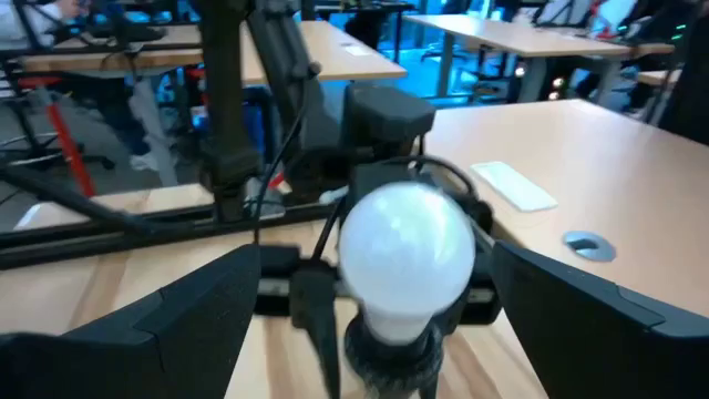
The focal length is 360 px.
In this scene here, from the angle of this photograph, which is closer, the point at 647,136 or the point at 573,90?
the point at 647,136

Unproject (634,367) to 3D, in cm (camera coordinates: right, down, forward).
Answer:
(4.8, 2.9, 6.1)

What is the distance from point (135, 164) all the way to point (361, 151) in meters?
2.528

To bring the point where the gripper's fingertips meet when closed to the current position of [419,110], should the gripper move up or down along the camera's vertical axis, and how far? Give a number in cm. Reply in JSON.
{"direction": "up", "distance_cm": 8.6}

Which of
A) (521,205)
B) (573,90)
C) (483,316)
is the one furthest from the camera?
(573,90)

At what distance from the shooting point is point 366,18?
416.4cm

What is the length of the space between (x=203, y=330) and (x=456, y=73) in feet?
14.242

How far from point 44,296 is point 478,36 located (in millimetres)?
3056

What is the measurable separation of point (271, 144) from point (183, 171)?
0.680 metres

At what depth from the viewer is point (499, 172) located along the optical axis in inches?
32.16

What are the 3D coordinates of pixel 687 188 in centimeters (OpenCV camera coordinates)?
(71.6, -1.8, 77.1)

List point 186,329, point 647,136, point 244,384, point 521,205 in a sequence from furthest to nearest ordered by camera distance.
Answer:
point 647,136 → point 521,205 → point 244,384 → point 186,329

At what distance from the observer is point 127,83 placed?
2.007 m

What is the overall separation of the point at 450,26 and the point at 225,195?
11.080 feet

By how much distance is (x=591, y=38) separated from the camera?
297.3 cm

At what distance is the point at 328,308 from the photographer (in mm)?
234

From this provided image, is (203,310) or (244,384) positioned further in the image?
(244,384)

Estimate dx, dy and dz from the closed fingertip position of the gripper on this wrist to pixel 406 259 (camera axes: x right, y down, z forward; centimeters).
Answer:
(1.0, 0.6, 3.2)

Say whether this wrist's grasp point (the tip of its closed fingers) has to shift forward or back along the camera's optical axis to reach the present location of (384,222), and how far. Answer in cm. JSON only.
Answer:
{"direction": "forward", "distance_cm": 4.0}

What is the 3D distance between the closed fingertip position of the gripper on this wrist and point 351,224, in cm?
5.4

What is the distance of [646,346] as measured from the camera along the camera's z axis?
59mm

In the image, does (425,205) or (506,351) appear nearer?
(425,205)

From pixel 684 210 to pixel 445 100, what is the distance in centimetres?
313.3

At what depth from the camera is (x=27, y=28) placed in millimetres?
1714

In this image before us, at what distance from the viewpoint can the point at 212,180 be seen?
546 millimetres

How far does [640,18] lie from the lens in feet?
10.038

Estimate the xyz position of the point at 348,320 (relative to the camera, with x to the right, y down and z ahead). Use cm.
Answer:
(-0.5, 15.1, 44.7)
